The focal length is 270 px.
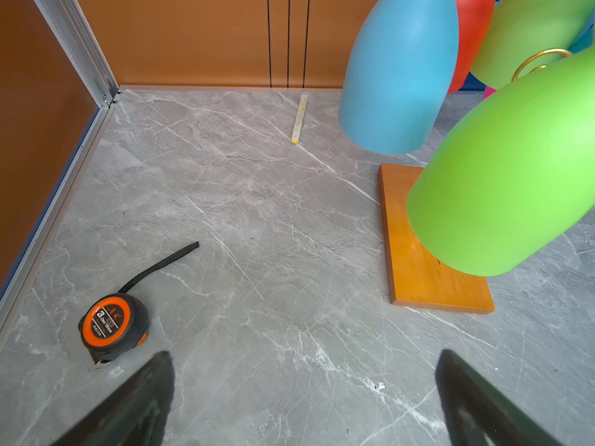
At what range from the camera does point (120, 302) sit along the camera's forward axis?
291 mm

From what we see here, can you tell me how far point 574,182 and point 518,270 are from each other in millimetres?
327

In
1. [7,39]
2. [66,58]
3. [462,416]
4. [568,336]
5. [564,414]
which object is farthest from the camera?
[66,58]

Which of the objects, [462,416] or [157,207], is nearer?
[462,416]

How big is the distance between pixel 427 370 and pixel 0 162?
0.58 m

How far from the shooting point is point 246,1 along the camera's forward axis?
0.47m

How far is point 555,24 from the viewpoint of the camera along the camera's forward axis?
0.22 m

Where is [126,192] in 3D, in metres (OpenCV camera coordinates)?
(-0.252, -0.043, 0.409)

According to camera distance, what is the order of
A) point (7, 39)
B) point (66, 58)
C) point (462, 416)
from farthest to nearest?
point (66, 58), point (7, 39), point (462, 416)

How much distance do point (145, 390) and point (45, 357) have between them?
0.32 meters

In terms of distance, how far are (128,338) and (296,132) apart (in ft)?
1.21

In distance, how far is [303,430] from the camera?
273mm

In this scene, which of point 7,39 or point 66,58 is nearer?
point 7,39

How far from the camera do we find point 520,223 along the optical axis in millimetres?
130

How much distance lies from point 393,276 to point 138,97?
548mm

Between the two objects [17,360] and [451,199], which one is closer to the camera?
[451,199]

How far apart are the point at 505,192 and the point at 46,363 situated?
0.42 metres

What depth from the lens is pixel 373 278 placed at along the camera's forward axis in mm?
355

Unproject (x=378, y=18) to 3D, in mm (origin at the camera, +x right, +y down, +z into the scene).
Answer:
(53, -123, 167)

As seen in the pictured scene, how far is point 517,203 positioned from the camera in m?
0.12

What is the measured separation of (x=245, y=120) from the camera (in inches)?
19.87

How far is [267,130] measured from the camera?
1.619 feet

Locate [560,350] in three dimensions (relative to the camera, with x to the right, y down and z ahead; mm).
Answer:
(314, 142, 317)
